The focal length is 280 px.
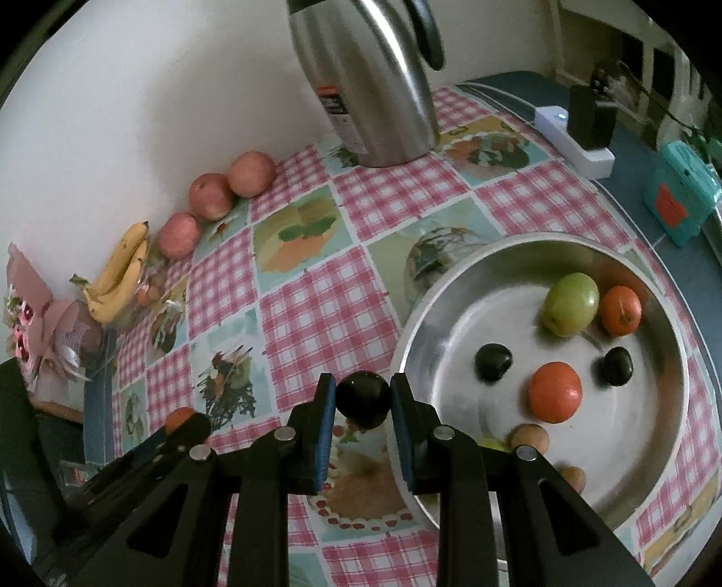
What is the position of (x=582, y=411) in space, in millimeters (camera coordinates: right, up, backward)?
(162, -73, -142)

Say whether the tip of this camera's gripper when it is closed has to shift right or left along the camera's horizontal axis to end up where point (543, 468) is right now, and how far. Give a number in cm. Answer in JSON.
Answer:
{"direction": "right", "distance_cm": 4.8}

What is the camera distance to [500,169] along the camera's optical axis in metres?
0.243

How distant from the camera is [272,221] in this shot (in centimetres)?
33.2

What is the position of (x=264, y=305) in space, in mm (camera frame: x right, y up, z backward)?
(-102, 6, -284)

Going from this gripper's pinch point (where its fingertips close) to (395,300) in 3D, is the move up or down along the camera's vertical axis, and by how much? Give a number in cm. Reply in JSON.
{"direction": "up", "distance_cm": 4.5}

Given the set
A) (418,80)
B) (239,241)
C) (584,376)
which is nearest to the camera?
(584,376)

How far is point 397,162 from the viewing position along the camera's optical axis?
29.5cm

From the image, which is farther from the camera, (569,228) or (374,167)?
(374,167)

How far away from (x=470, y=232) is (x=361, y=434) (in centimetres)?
19.6

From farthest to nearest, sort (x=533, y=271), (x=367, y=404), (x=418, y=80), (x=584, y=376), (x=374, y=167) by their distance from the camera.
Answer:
(x=374, y=167)
(x=418, y=80)
(x=533, y=271)
(x=584, y=376)
(x=367, y=404)

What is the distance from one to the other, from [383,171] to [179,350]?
13.78 inches

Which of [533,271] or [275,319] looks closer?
[533,271]

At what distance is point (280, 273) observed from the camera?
29.2 centimetres

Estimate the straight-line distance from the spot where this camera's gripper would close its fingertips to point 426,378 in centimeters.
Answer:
7.5

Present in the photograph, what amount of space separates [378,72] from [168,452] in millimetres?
354

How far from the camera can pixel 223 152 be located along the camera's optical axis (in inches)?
14.05

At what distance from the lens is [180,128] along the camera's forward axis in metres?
0.293

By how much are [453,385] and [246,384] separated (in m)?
0.195

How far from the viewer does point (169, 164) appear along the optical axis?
12.98 inches

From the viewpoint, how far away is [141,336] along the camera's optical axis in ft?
1.210

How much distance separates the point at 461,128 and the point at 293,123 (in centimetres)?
25.7

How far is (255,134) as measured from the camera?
1.161ft

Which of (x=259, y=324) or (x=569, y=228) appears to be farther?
(x=259, y=324)

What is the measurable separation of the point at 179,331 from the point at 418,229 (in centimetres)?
33.4

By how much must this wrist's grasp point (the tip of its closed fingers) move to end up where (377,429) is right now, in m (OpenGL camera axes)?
(0.012, -0.054, -0.068)

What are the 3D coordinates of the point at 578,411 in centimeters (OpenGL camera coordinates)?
(15.8, -7.3, -14.4)
